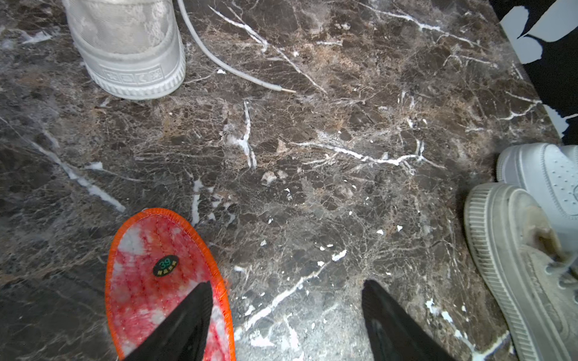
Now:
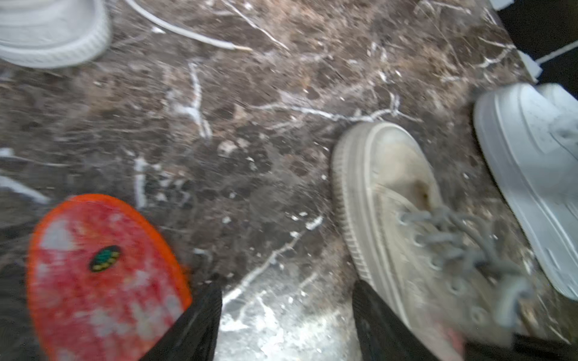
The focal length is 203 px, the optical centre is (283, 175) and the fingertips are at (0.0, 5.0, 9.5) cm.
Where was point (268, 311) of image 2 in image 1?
[293, 333]
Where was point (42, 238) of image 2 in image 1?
[120, 241]
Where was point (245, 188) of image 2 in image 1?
[281, 216]
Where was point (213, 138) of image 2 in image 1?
[258, 168]
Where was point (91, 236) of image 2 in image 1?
[157, 244]
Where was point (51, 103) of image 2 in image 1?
[135, 127]
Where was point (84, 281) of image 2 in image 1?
[149, 283]
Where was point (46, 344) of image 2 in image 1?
[114, 333]
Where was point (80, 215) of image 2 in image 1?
[149, 225]
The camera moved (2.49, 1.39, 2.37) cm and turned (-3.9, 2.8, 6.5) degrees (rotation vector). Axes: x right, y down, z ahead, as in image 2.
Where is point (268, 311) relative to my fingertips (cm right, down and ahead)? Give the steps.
Same point in image 1: (293, 333)
Lens distortion: small
With the camera's turn undone = (293, 333) rotated by (3.9, -2.8, -6.5) degrees = (299, 310)
Shift in x = 299 - 268 = 31 px
Pixels from centre = 299 - 283 = 16 px
Depth = (focal length * move right - pixels from centre * move ahead) / shift = (203 * 2.49 - 16 * 2.37) / 31 = (505.47 - 37.92) / 31 = 467.55 / 31 = 15.1 cm
Right of the camera ≈ -1.1 cm
Down from the camera ≈ 9.5 cm
From the fingertips = (right, down, depth) - fingertips = (-1.1, 9.5, 15.1) - (0.0, 5.0, 9.5) = (-1.1, 4.5, 5.6) cm
Would closing now pinch that exact spot? no
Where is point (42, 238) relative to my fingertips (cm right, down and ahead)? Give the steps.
Same point in image 1: (120, 241)
Lens distortion: small
With the camera's turn undone = (120, 241) rotated by (3.9, -2.8, -6.5) degrees = (115, 247)
Shift in x = 115 - 42 = 73 px
Pixels from centre = 115 - 283 = -168 px
Depth = (focal length * move right - pixels from centre * move ahead) / shift = (203 * 2.49 - (-168) * 2.37) / 73 = (505.47 - (-398.16)) / 73 = 903.63 / 73 = 12.4 cm
Right of the camera ≈ -14.8 cm
Down from the camera ≈ 3.6 cm
From the fingertips = (right, down, depth) - fingertips = (-14.8, 3.6, 12.4) - (0.0, 5.0, 9.5) = (-14.8, -1.4, 2.9) cm
Would closing now pinch that exact spot? no
